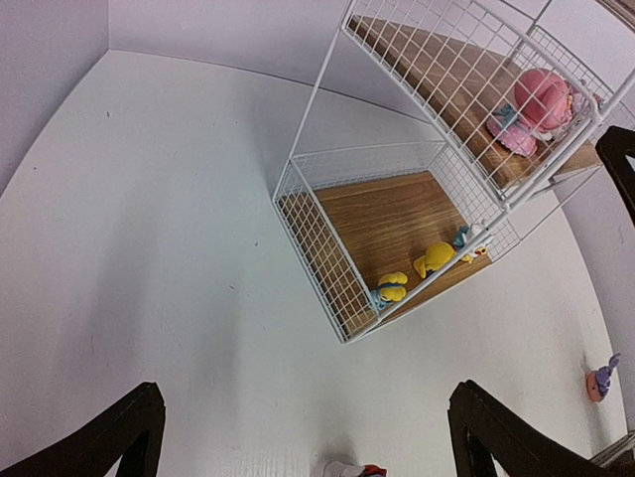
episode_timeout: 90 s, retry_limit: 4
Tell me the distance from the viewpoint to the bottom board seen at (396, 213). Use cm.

46.8 cm

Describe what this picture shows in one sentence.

A white wire rack with wooden shelves stands on a pale surface with small colorful toy figures on its shelves and a couple more lying around it, and dark gripper parts show at the edges.

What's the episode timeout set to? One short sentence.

The episode timeout is set to 90 s.

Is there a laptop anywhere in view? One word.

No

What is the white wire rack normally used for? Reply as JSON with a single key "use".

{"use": "storing or displaying items on shelves"}

